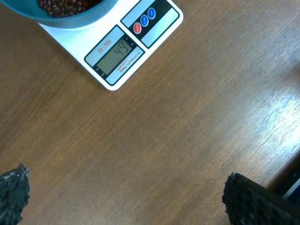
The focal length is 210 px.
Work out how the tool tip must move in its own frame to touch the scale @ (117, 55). Estimate: 17 millimetres to the left, 8 millimetres up and 227 millimetres forward.
